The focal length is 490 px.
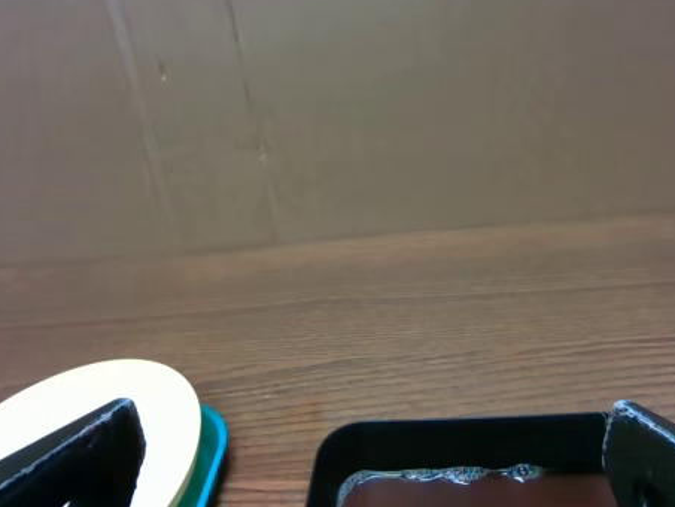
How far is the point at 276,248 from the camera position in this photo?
0.65 meters

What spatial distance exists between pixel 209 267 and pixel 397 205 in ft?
0.83

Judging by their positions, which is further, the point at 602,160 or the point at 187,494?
the point at 602,160

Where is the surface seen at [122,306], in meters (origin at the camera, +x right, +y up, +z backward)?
(-0.243, -0.060, -0.568)

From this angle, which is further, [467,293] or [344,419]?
[467,293]

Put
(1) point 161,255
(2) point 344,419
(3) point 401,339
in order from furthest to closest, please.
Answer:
1. (1) point 161,255
2. (3) point 401,339
3. (2) point 344,419

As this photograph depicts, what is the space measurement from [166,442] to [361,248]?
34.3 centimetres

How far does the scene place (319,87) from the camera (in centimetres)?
58.3

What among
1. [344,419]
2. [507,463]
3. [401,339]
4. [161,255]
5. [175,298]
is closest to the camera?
[507,463]

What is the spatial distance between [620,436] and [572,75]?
22.16 inches

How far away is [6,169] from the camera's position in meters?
0.68

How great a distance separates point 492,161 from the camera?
1.944ft

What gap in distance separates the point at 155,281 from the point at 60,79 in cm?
27.6

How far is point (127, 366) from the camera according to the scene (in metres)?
0.38

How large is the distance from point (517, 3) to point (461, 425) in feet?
1.54

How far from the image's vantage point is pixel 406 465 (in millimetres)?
284

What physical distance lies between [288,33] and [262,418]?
42.7cm

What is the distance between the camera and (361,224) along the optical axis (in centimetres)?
64.7

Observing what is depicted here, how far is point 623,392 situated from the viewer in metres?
0.33

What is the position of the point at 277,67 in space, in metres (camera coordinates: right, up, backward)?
(-0.070, 0.222, -0.580)

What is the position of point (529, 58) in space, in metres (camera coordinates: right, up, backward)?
(0.223, 0.225, -0.540)

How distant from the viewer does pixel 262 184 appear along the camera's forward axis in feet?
2.10
